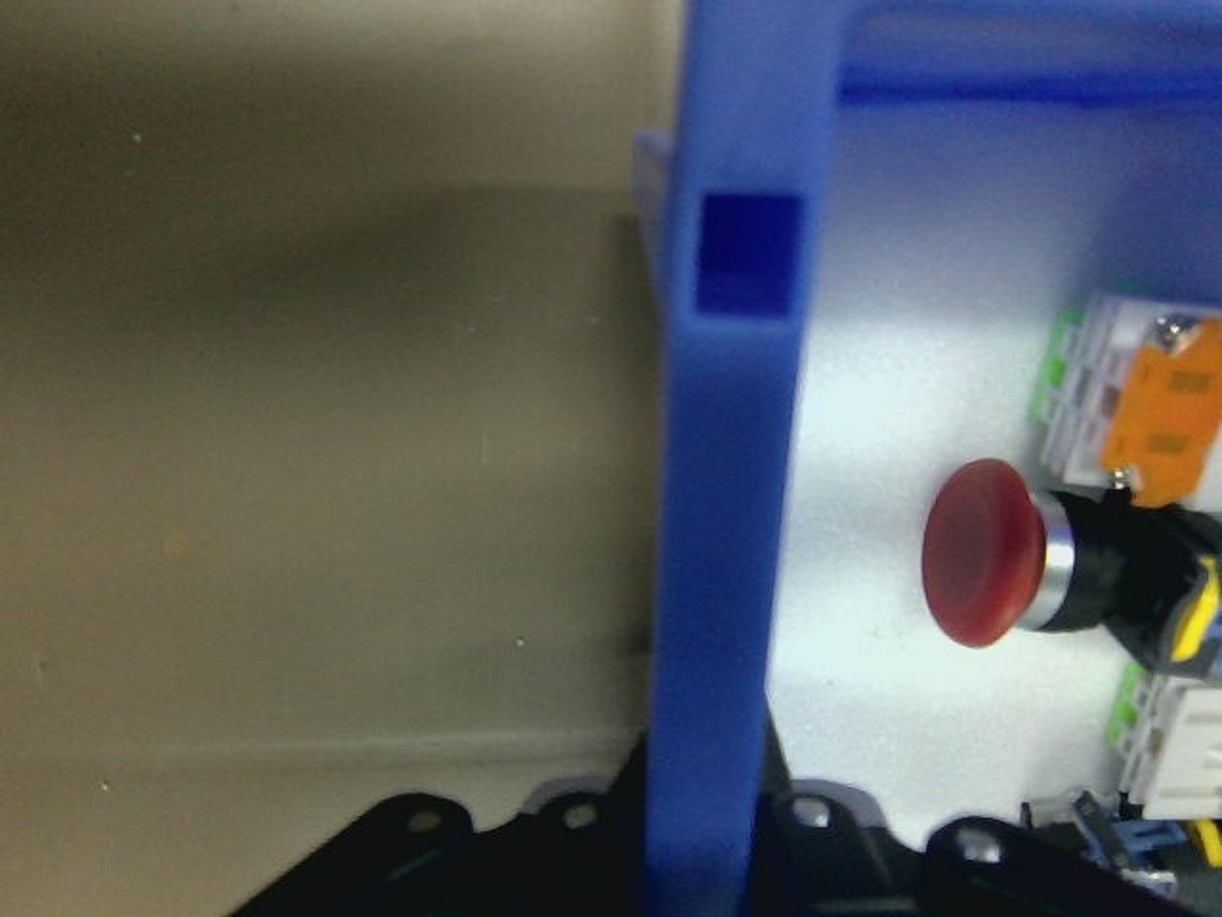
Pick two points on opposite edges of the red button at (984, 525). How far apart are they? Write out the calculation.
Actual span ≈ 3.9 cm
Edge pixels: (984, 459), (984, 646)
Span in the image = 646 - 459 = 187 px
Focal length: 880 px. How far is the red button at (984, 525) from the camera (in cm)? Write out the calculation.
Depth = focal length × actual span / span in the image = 880 × 3.9 / 187 = 18.4 cm
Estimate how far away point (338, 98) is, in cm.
23.8
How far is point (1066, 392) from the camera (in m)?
0.18
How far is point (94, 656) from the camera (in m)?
0.28
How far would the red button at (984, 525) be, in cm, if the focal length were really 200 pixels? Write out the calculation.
Depth = focal length × actual span / span in the image = 200 × 3.9 / 187 = 4.2 cm
